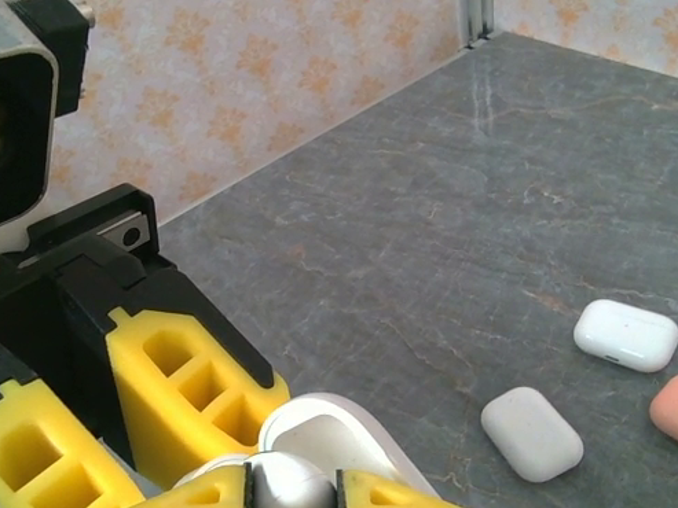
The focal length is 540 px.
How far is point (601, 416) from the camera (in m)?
0.346
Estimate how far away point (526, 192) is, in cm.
50.5
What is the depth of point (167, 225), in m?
0.650
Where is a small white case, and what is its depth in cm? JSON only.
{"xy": [535, 440], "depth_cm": 32.9}
